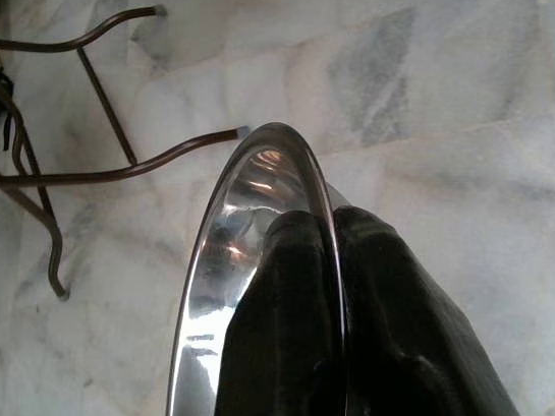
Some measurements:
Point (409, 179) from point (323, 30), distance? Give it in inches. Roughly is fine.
15 inches
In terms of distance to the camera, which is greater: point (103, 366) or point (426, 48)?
point (103, 366)
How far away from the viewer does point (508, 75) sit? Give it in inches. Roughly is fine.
27 inches
